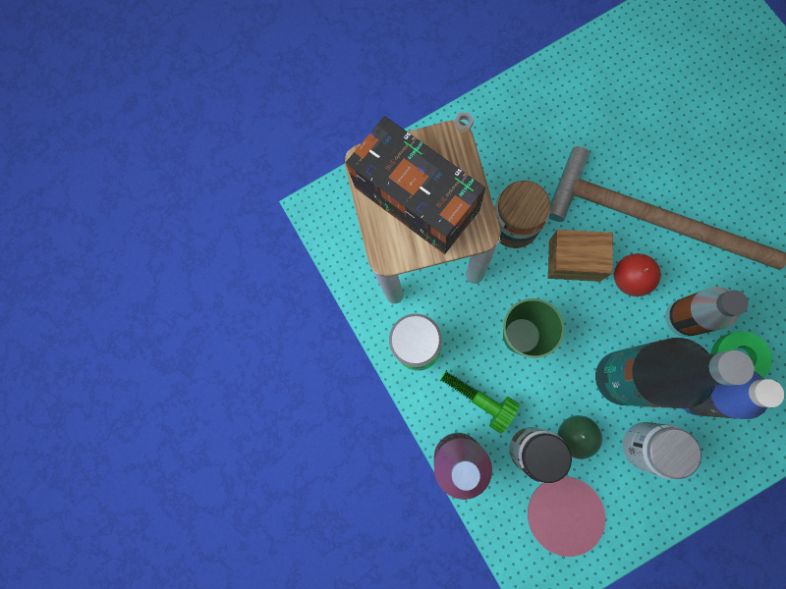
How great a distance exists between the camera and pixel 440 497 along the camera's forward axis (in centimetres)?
150.1

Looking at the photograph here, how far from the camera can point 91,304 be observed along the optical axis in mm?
1661

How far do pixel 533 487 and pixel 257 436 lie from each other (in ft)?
3.195

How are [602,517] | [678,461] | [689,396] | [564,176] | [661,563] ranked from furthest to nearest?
[661,563], [564,176], [602,517], [678,461], [689,396]

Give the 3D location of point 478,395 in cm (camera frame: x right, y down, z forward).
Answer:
(11.6, 13.6, 77.1)

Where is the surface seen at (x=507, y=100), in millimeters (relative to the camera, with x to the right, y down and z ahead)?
(176, -299, 878)

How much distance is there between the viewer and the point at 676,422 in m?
0.779

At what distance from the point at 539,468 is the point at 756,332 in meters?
0.384

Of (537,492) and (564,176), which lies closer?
(537,492)

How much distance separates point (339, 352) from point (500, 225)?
906 mm

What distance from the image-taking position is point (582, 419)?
745 millimetres

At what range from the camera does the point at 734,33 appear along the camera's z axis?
0.871 meters

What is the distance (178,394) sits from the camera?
5.240 ft

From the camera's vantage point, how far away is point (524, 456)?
679 millimetres

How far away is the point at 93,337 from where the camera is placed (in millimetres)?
1643

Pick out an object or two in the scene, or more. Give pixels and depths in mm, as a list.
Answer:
- ball (581, 436): 730 mm
- jar (662, 450): 679 mm

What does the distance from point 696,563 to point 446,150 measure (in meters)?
1.346

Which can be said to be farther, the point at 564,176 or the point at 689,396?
the point at 564,176
